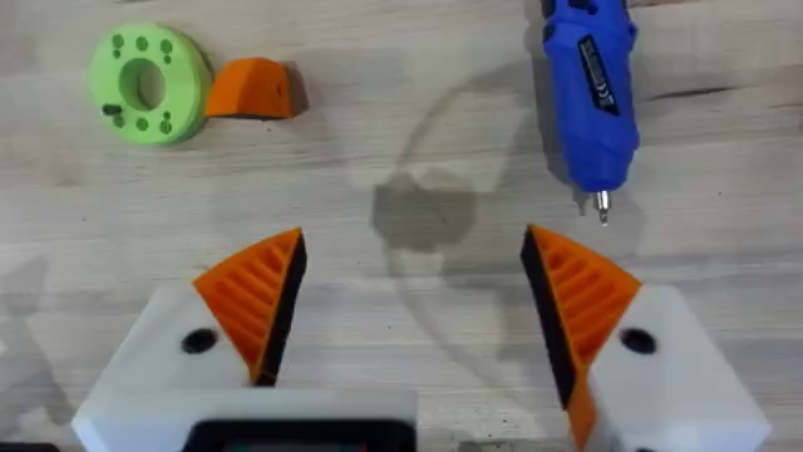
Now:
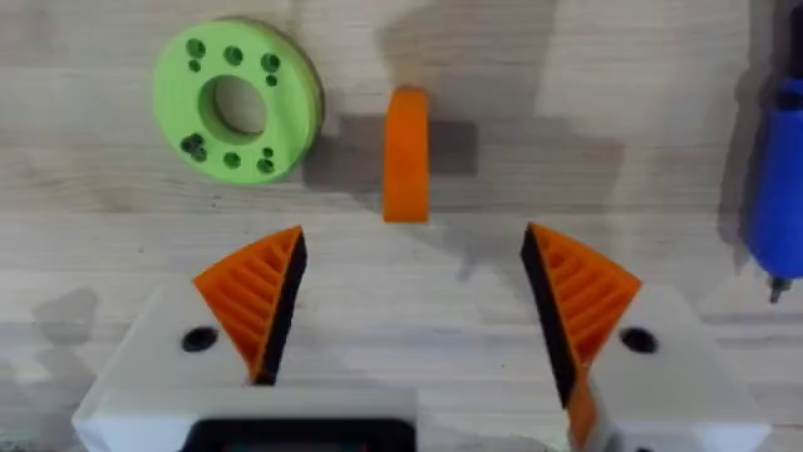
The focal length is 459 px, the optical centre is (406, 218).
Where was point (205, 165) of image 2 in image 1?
[123, 129]
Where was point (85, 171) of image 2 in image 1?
[48, 151]
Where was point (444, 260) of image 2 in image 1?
[321, 214]
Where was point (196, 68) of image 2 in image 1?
[117, 55]
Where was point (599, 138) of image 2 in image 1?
[426, 92]
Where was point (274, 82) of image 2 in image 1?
[169, 60]
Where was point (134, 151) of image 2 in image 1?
[82, 132]
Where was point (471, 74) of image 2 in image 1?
[318, 50]
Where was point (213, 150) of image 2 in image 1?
[129, 116]
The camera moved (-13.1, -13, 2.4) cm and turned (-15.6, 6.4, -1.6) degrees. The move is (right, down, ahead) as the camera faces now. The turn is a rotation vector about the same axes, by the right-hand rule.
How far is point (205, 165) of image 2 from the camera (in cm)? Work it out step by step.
In image 1: (123, 129)
Lens distortion: small
Corrected for the turn = (123, 129) rotated by (15.6, -6.4, 1.6) degrees = (15, -37)
Disparity in y = -37 − 165 = -202 px
Pixels from centre = -37 − 218 = -255 px
Depth = (focal length × move down − pixels from centre × move ahead) / disparity = (459 × (-13) − (-255) × 2.4) / (-202) = (-5967 − (-612)) / (-202) = -5355 / (-202) = 26.5 cm
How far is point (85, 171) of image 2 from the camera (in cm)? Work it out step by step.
In image 1: (48, 151)
Lens distortion: small
Corrected for the turn = (48, 151) rotated by (15.6, -6.4, 1.6) degrees = (-78, -15)
Disparity in y = -15 − 171 = -186 px
Pixels from centre = -15 − 218 = -233 px
Depth = (focal length × move down − pixels from centre × move ahead) / disparity = (459 × (-13) − (-233) × 2.4) / (-186) = (-5967 − (-559.2)) / (-186) = -5407.8 / (-186) = 29.1 cm
